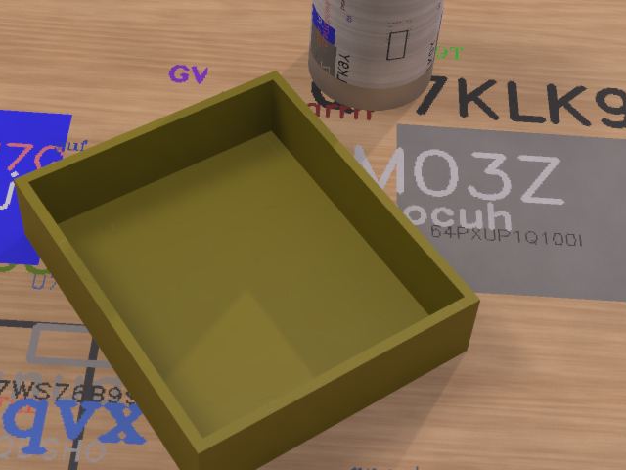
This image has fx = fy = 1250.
(1) Estimate the camera's range to the tray seen at (244, 274). Tell me briefly.
Solution: I'd estimate 21.2 inches.
(2) Looking at this photo, what's the depth of the point at (206, 406)? Tell me briefly.
Solution: Around 19.6 inches.
(3) What is the Euclidean distance between the tray seen at (244, 274) and the point at (96, 227)? Tell me briefly.
Solution: I get 2.7 inches.
(4) Determine whether the point at (287, 240) or the point at (305, 19) is closer to the camera. Tell me briefly.
Solution: The point at (287, 240) is closest.
(5) What's the distance to the point at (96, 227) from the camera position? Tell me briefly.
Solution: I'd estimate 21.7 inches.
(6) which of the point at (413, 368) and the point at (330, 83) does the camera see from farther away
Tell me briefly.
Solution: The farther one is the point at (330, 83).
(7) Checking: how far is the point at (21, 131) from my camera right now? Tell me briefly.
Solution: Around 23.2 inches.
